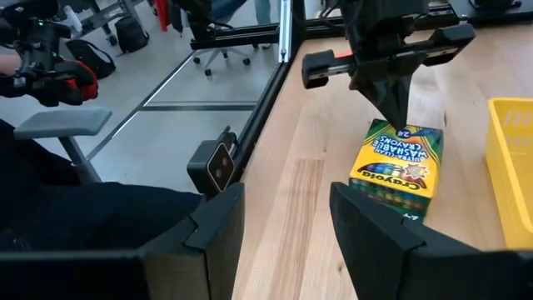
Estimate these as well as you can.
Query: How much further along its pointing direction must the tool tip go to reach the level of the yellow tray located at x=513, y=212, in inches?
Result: 2.6
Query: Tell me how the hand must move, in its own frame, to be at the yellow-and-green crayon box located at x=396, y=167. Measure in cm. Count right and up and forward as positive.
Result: [+11.2, -4.8, +13.3]
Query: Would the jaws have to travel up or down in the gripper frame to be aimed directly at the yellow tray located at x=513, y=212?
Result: down
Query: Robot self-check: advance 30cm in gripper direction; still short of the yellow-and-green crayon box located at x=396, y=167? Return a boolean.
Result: False
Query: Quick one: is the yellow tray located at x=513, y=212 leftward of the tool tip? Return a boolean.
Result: False
